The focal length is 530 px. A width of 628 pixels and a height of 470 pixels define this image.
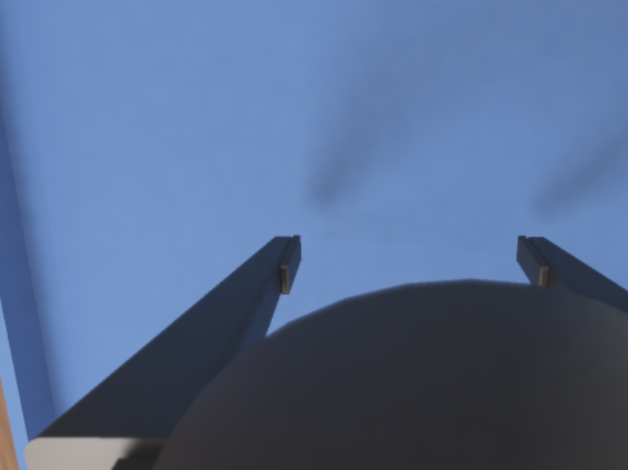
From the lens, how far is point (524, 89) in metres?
0.16

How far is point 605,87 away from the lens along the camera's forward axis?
0.16m

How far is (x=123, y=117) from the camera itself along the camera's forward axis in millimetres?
185

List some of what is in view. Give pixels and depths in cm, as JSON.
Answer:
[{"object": "tray", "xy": [378, 82], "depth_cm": 16.8}]

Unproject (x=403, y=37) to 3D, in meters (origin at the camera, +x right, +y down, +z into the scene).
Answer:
(0.028, -0.063, 0.162)

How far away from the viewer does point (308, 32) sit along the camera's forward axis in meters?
0.17

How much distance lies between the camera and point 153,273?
8.07 inches

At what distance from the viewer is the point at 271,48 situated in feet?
0.56

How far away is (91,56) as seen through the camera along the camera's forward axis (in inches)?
7.04

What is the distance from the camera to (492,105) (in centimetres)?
16.6

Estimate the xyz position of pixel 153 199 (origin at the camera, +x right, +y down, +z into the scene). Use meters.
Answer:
(-0.057, -0.013, 0.194)

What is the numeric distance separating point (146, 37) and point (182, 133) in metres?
0.03
